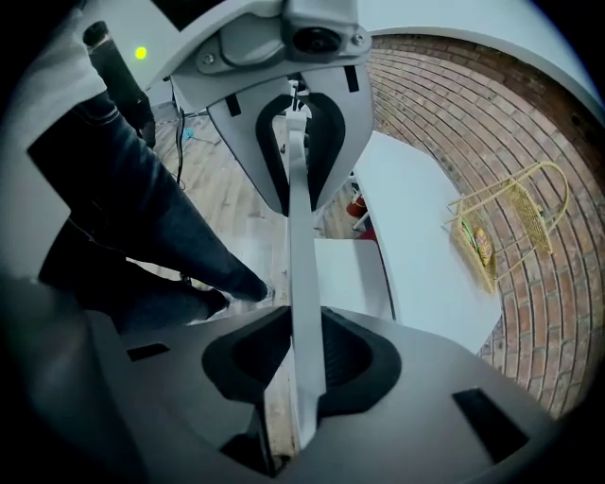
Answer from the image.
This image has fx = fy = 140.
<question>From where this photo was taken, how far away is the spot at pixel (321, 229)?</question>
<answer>1.103 m</answer>
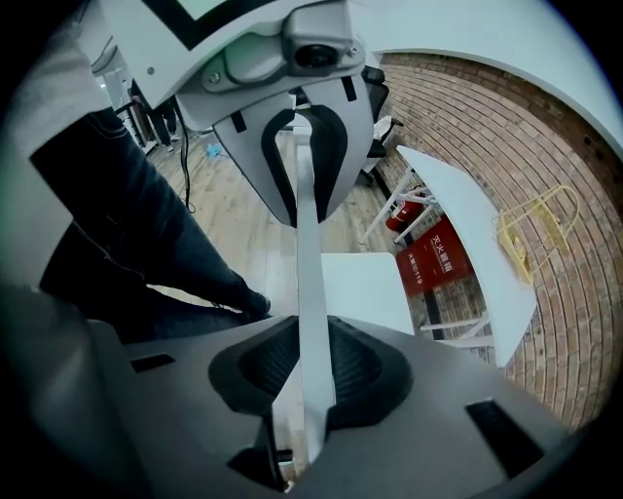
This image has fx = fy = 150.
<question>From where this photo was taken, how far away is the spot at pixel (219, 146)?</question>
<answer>1.534 m</answer>
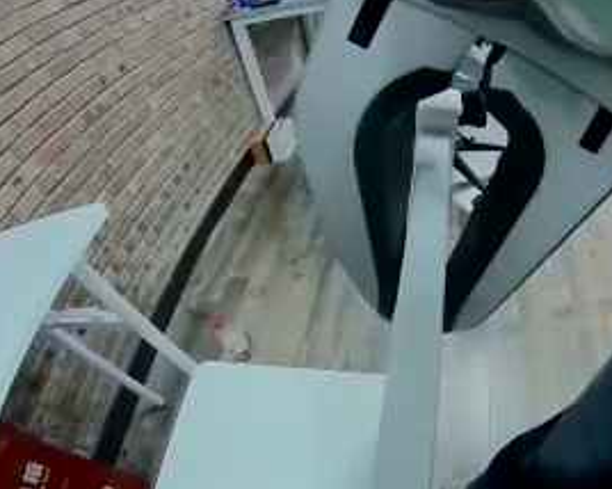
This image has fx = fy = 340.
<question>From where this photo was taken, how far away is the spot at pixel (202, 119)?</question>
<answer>1.643 m</answer>
